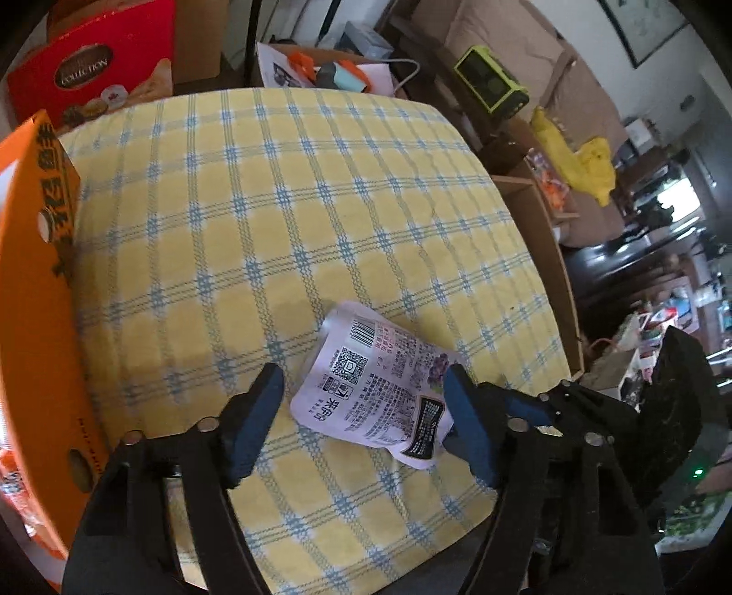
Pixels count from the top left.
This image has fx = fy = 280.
**Question:** what depth is the white drink pouch near (x=366, y=394) at
A rough figure will do.
**Answer:** 13 centimeters

**Question:** Which is nearer to the camera, would you say: the yellow checked tablecloth near (x=275, y=206) or the spot at pixel (x=458, y=140)?
**Answer:** the yellow checked tablecloth near (x=275, y=206)

**Question:** How much distance separates the camera from the spot at pixel (x=340, y=139)? A rough figure will do.
**Answer:** 21 centimeters

**Question:** For this image, determine the depth of the spot at pixel (x=383, y=253). A rough figure will do.
**Answer:** 19 centimeters

**Question:** Checking: how far is the spot at pixel (x=527, y=314) from my camera right now? A rough figure will do.
**Answer:** 23 centimeters

**Question:** What's the distance to the spot at pixel (x=352, y=162) from the camera position? A rough figure will do.
**Answer:** 21 centimeters

**Question:** Say the depth of the spot at pixel (x=328, y=468). A rough figure will do.
**Answer:** 13 centimeters

